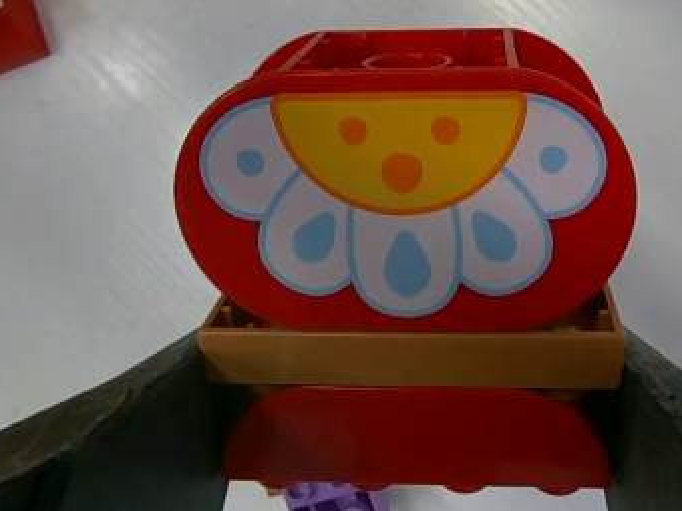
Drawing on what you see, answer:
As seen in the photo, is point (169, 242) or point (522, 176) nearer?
point (522, 176)

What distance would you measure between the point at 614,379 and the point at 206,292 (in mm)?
214

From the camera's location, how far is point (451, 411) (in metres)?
0.12

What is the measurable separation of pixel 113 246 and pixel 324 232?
0.23 meters

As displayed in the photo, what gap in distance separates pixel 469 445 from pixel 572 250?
36 mm

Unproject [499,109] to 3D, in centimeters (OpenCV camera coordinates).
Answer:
(2.0, -1.8, 9.8)

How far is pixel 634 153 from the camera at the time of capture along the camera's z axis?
0.26 meters

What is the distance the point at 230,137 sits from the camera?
10.5cm

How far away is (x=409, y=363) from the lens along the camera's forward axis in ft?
0.38

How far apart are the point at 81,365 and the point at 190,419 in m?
0.22

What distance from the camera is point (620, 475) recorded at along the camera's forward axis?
11.5 centimetres

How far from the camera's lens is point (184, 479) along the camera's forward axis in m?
0.12

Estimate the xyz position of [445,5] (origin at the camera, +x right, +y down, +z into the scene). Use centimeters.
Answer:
(3.6, -8.6, 26.8)

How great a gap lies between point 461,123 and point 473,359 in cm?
3.5

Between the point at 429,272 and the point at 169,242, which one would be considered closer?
the point at 429,272

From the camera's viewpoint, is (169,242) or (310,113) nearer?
(310,113)

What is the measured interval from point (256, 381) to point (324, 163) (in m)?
0.04

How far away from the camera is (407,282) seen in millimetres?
110

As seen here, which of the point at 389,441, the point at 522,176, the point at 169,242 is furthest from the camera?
the point at 169,242

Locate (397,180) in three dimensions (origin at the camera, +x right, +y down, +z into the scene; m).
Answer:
(0.007, -0.010, 0.104)

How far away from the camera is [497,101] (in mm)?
97

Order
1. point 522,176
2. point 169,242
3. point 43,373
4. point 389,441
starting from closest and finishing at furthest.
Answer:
point 522,176, point 389,441, point 169,242, point 43,373

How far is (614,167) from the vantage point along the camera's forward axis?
0.323 feet
